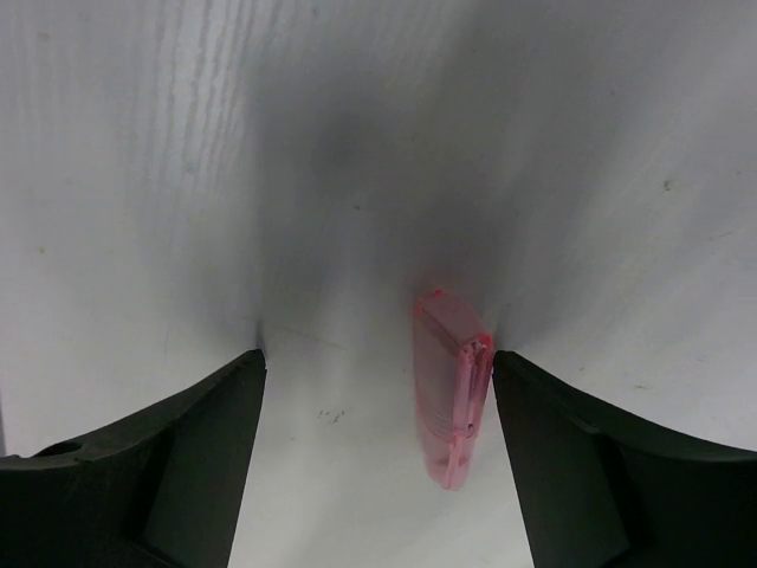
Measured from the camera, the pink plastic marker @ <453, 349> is 13.2 cm away.
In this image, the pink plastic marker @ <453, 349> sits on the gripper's right.
